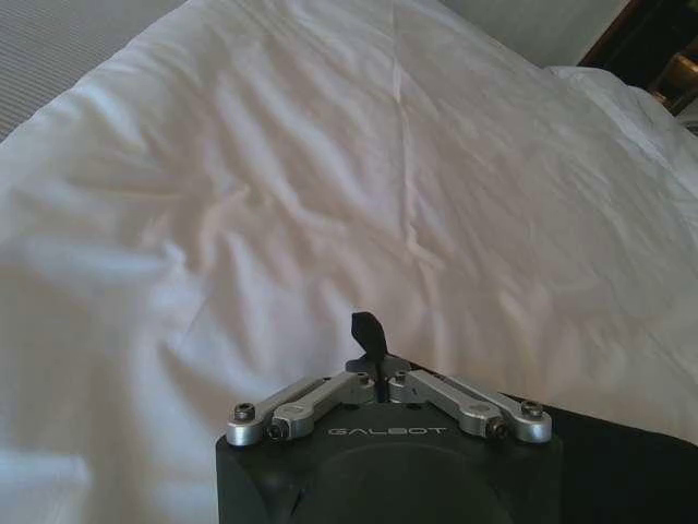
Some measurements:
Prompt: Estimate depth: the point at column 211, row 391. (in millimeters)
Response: 215 mm

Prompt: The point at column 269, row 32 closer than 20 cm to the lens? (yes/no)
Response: no

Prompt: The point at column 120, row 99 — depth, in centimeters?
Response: 33.2 cm

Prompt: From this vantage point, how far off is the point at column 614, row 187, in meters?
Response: 0.757 m

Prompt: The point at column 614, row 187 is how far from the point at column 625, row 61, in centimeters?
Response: 297.8 cm

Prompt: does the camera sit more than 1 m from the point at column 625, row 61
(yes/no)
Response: yes

